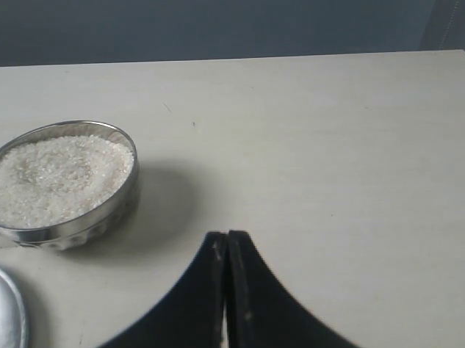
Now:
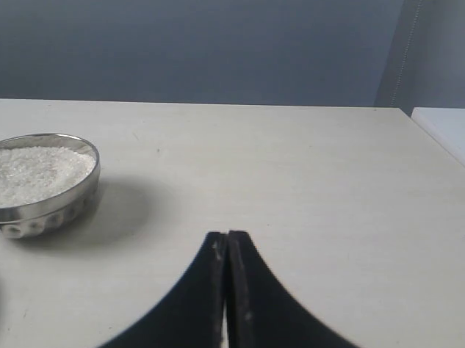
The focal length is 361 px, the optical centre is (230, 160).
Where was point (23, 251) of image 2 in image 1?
[67, 260]
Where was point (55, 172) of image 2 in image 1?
[88, 168]
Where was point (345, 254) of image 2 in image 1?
[424, 251]
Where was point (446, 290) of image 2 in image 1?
out of view
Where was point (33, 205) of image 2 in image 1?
[72, 221]
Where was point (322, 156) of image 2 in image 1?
[381, 121]
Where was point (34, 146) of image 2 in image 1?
[61, 136]
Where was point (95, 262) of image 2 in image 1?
[145, 271]
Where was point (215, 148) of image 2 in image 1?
[257, 117]
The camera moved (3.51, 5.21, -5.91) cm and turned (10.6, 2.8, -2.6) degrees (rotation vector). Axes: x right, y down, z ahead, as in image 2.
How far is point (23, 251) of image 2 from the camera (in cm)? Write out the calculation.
Same point in image 1: (67, 260)
Lens distortion: small
With the camera's turn undone = (67, 260) rotated by (-10.6, -2.8, 2.6) degrees = (26, 331)
Shift in y = 331 - 251 = 80 px
Pixels from centre = 331 - 160 = 171 px
Depth = (focal length * move down - pixels from centre * move ahead) / shift = (361 * 5.21 - 171 * (-5.91)) / 80 = (1880.81 - (-1010.61)) / 80 = 2891.42 / 80 = 36.1 cm
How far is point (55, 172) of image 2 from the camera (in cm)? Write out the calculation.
Same point in image 1: (88, 168)
Lens distortion: small
With the camera's turn undone = (88, 168) rotated by (-10.6, -2.8, 2.6) degrees = (62, 230)
Shift in y = 230 - 172 = 58 px
Pixels from centre = 230 - 160 = 70 px
Depth = (focal length * move down - pixels from centre * move ahead) / shift = (361 * 5.21 - 70 * (-5.91)) / 58 = (1880.81 - (-413.7)) / 58 = 2294.51 / 58 = 39.6 cm
